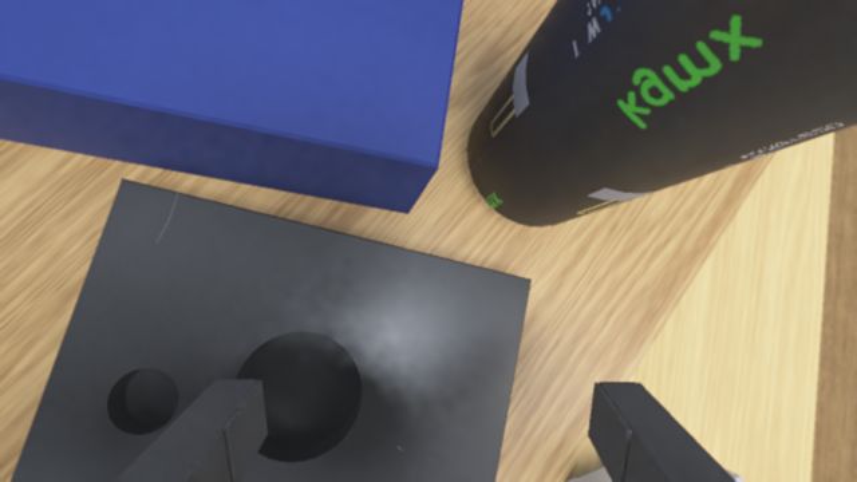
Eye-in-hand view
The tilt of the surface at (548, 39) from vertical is 0°.
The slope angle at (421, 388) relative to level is 0°.
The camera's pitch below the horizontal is 78°.
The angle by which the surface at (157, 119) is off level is 90°.
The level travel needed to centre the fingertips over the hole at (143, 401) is 7 cm.
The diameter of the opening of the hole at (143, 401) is 2 cm.
